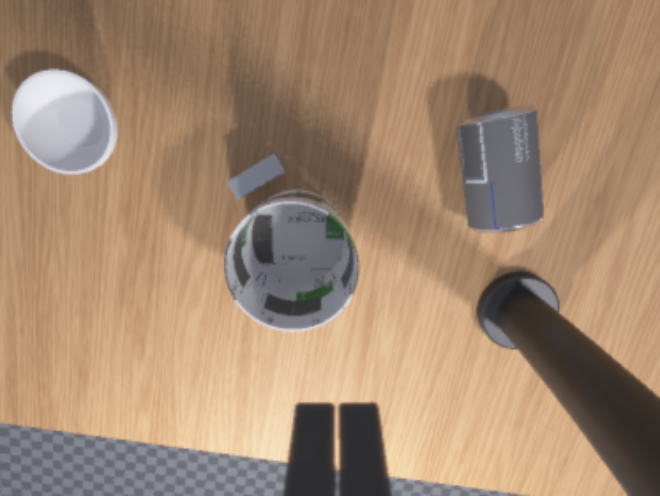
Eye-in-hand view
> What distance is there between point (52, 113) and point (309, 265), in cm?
29.9 centimeters.
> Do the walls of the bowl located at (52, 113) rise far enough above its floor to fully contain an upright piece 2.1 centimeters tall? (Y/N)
Y.
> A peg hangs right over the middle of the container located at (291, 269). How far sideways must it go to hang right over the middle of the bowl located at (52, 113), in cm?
24.6 centimeters.
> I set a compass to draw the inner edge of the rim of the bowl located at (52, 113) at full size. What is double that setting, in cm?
8.7 centimeters.
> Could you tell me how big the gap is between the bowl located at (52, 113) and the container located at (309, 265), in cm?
14.5 centimeters.
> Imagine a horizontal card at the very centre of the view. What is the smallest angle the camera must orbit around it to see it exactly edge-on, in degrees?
76°.
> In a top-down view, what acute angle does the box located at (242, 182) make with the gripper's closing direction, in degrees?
29°.
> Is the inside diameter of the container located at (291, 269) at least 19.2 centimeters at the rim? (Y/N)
N.
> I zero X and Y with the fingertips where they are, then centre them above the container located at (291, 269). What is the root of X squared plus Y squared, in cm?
5.8 centimeters.
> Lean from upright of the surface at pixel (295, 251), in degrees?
90°.
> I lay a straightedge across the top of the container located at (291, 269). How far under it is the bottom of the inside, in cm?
12.1 centimeters.
